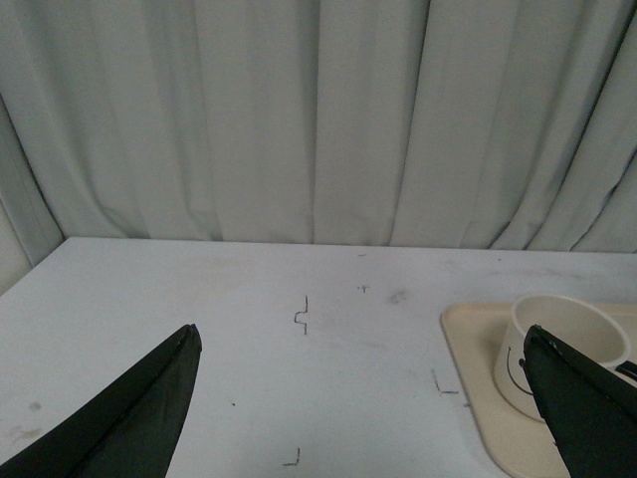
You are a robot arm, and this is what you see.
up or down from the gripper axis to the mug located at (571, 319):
down
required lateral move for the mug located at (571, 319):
right
